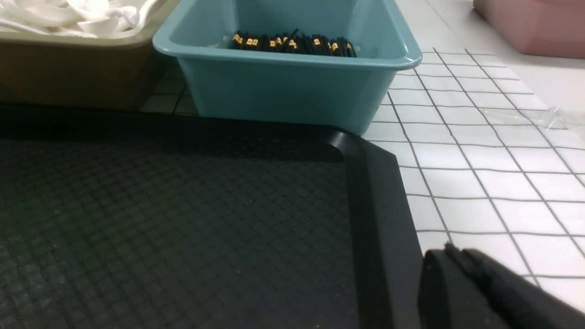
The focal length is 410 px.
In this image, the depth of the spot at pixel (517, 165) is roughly 39.0 cm.
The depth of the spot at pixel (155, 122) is 39.8 cm.
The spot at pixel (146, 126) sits 39.7 cm from the camera.
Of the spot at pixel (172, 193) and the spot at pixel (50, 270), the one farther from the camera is the spot at pixel (172, 193).
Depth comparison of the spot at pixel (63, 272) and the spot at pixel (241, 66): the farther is the spot at pixel (241, 66).
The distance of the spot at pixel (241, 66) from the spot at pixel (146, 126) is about 11.8 cm.
